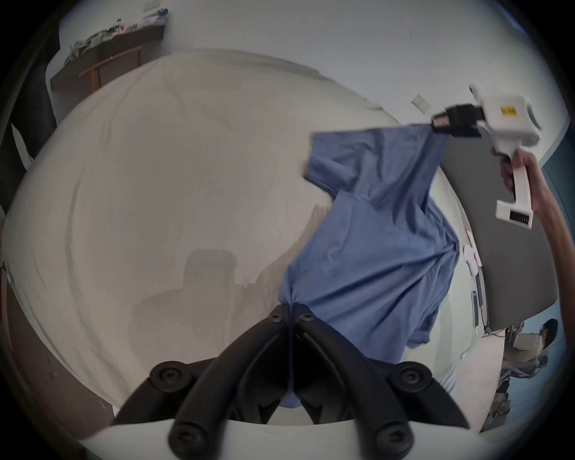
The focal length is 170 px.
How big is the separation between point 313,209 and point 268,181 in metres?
0.080

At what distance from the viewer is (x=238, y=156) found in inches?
9.97

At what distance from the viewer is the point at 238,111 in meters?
0.314

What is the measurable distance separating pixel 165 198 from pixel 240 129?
0.197 meters

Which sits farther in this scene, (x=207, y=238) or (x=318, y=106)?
(x=318, y=106)

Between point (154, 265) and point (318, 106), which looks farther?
point (318, 106)

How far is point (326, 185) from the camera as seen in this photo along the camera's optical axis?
276mm

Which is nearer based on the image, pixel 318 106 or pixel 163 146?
pixel 163 146

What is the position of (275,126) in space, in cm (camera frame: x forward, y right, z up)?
(32.5, -2.6, 22.5)

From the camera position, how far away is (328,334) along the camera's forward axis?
0.071 metres

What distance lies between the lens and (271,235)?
0.216 meters

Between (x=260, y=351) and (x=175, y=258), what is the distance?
156 millimetres

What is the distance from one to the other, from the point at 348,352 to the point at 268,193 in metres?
0.217

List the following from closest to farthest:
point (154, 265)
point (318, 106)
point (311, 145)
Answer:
point (154, 265), point (311, 145), point (318, 106)

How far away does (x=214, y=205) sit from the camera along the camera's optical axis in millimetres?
205

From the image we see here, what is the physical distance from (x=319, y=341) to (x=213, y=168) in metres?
0.249

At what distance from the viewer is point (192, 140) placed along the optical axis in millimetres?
237

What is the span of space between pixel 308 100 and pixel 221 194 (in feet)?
1.651

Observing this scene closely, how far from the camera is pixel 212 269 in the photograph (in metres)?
0.176

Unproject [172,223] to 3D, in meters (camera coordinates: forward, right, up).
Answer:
(0.177, -0.140, 0.008)

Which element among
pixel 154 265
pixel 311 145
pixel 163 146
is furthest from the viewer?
pixel 311 145

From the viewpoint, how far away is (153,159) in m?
0.198

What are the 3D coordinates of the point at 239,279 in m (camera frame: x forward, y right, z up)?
(0.181, -0.055, -0.054)
